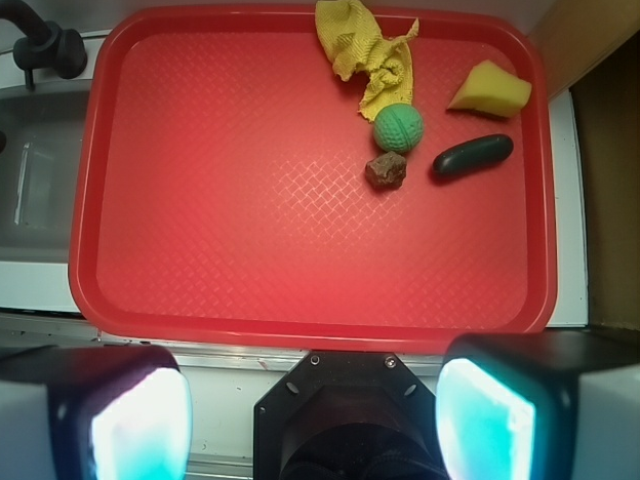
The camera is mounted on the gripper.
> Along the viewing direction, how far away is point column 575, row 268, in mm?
~302 millimeters.
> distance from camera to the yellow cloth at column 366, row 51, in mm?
~285 millimeters.
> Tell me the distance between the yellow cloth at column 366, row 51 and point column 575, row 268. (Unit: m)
~0.27 meters.
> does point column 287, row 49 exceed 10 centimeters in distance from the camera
Yes.
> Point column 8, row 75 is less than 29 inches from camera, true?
Yes.
